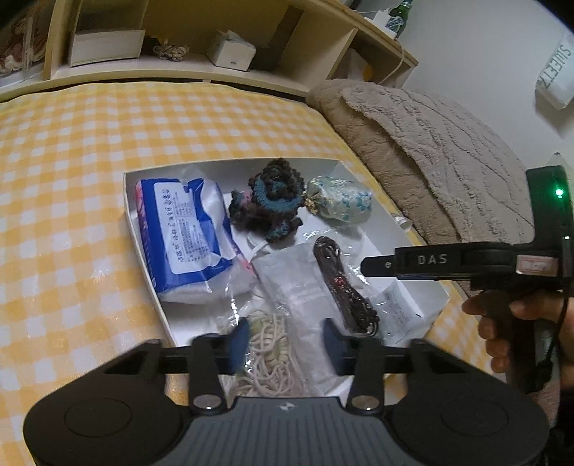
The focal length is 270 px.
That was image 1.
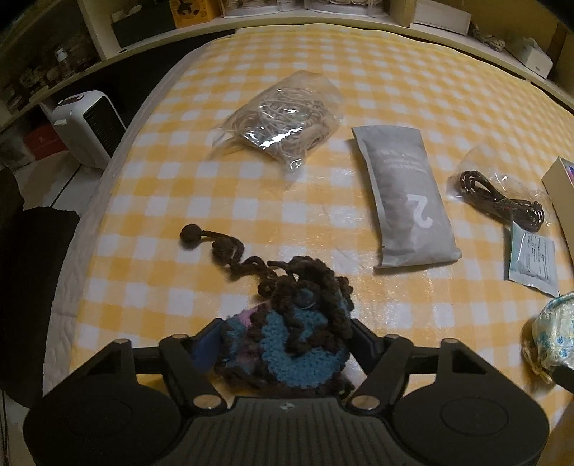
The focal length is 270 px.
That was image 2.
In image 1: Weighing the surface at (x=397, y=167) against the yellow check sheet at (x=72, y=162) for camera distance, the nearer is the yellow check sheet at (x=72, y=162).
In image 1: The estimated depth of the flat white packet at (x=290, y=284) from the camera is 252 millimetres.
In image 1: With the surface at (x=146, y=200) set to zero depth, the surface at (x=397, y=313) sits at 102 millimetres.
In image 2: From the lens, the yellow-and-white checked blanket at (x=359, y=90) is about 274 millimetres away.
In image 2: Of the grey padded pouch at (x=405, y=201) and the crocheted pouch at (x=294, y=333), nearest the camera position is the crocheted pouch.
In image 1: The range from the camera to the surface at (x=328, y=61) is 597 millimetres.
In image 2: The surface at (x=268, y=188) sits 220 millimetres from the camera.
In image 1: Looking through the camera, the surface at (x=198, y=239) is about 201 millimetres away.
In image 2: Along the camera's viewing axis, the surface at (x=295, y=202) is 216 millimetres out.
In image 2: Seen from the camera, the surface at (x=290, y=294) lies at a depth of 139 millimetres.
